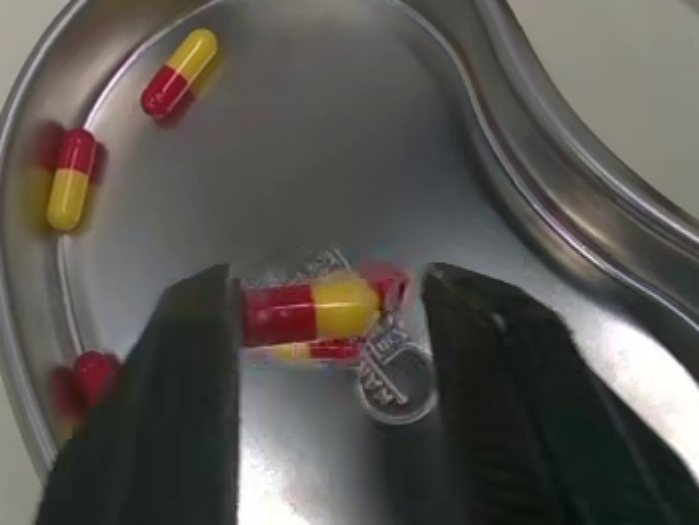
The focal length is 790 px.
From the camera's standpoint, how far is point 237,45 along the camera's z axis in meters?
0.175

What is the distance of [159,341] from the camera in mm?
77

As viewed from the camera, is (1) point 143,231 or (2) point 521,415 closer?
(2) point 521,415

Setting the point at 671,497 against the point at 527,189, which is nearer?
the point at 671,497

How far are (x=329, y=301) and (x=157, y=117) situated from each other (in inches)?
2.42

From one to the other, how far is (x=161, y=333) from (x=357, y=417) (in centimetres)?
7.8

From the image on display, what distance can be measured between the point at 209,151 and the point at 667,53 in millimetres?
98

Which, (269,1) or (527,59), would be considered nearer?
(527,59)

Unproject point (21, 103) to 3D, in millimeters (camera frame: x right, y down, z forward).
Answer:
(-68, -33, 157)

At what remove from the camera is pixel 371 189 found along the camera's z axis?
0.536 ft

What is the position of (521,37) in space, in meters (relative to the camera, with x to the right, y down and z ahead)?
(0.032, -0.042, 0.147)

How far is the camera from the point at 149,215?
0.548 feet

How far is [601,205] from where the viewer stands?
0.139 metres

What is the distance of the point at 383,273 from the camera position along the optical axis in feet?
0.511

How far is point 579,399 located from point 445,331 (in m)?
0.024

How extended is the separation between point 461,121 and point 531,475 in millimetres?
109

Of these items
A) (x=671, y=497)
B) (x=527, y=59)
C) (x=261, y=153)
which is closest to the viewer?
(x=671, y=497)

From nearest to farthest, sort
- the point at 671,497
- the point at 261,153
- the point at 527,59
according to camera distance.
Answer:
1. the point at 671,497
2. the point at 527,59
3. the point at 261,153

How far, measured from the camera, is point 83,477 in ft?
0.208

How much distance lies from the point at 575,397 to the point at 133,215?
0.390ft

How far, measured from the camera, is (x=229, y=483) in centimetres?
6.7

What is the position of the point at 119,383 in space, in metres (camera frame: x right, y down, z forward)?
(-0.021, 0.011, 0.072)

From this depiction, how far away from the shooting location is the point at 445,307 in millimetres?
93
